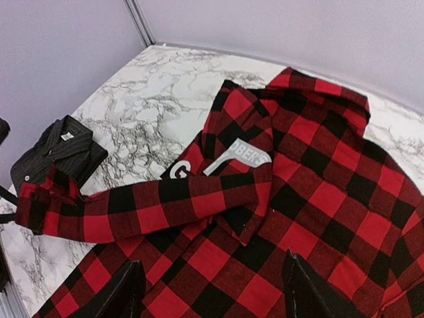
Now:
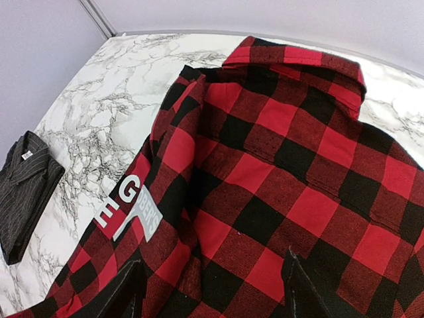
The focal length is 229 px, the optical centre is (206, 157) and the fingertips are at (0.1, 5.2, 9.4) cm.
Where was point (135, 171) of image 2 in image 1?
[186, 158]
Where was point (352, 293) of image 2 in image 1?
[357, 259]
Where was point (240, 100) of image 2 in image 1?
[276, 114]
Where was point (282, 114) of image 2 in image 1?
[308, 128]
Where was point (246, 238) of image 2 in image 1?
[279, 214]
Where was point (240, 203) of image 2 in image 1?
[275, 188]
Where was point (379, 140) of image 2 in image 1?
[377, 154]
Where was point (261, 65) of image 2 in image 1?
[296, 90]
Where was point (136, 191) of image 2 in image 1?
[186, 174]
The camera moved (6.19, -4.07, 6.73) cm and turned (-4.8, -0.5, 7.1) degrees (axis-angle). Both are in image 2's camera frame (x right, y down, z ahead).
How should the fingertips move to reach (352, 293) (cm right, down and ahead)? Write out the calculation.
Match in image 1: (357, 259)
Lens distortion: too large to triangulate
Depth by eye ≈ 14.7 cm
Right of the camera ≈ 12.8 cm
Down from the camera ≈ 12.0 cm
From the fingertips = (right, down, depth) - fingertips = (12.8, 12.0, 14.7) - (0.1, 5.2, 9.4) = (12.7, 6.8, 5.3) cm
Would closing now pinch that exact spot? no
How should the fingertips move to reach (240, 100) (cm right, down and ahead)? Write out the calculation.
Match in image 1: (276, 114)
Lens distortion: too large to triangulate
Depth by eye ≈ 27.5 cm
Right of the camera ≈ 4.2 cm
Down from the camera ≈ -7.1 cm
From the fingertips = (right, down, depth) - fingertips = (4.2, -7.1, 27.5) - (0.1, 5.2, 9.4) = (4.1, -12.3, 18.1) cm
Would closing now pinch that exact spot? no
